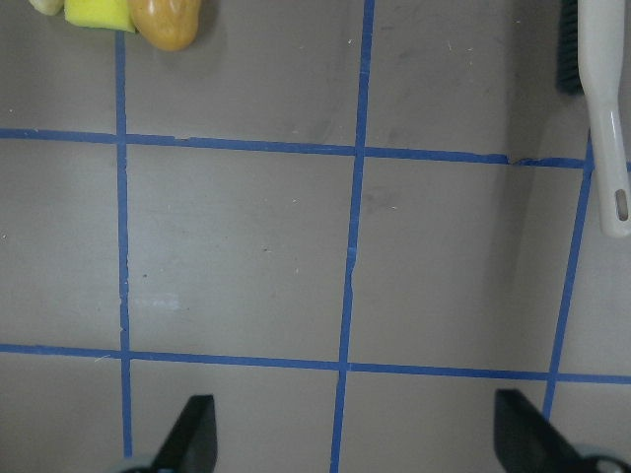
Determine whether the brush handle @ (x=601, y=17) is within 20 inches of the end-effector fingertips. yes
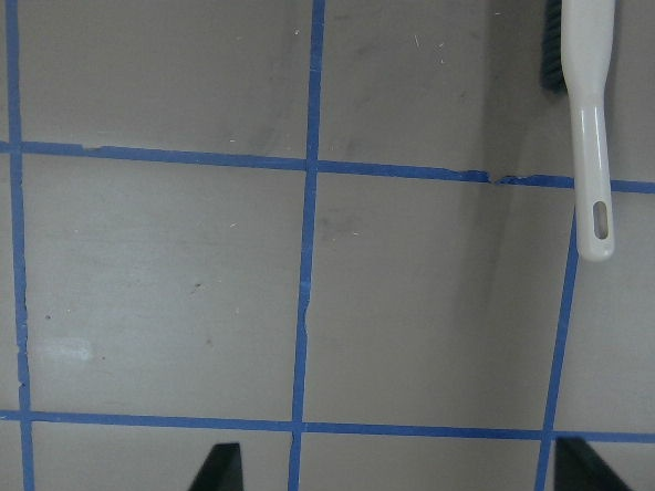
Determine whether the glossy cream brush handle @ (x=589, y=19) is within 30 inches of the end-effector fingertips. yes
